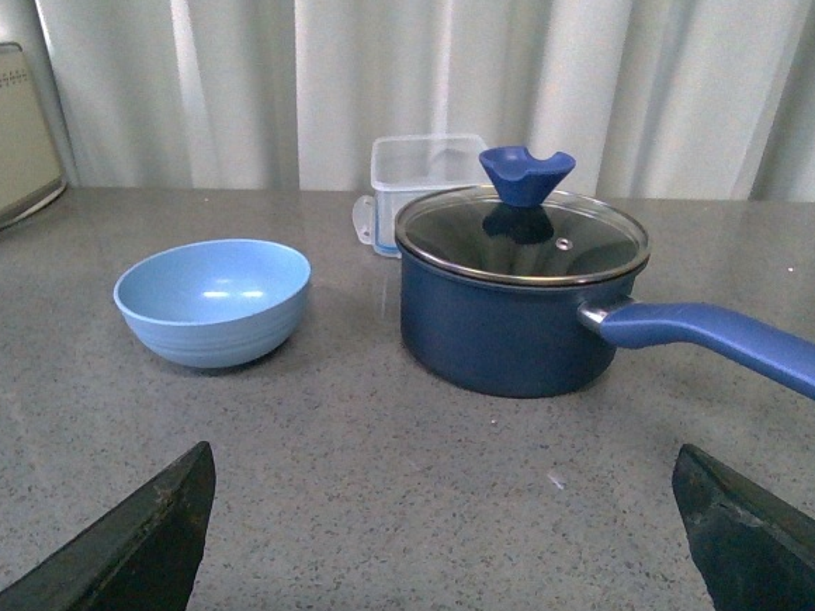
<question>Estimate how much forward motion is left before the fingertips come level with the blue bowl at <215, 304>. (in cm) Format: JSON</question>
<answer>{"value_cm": 32.4}</answer>
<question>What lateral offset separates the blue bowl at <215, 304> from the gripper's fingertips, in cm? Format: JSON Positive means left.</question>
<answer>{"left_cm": 14.7}</answer>
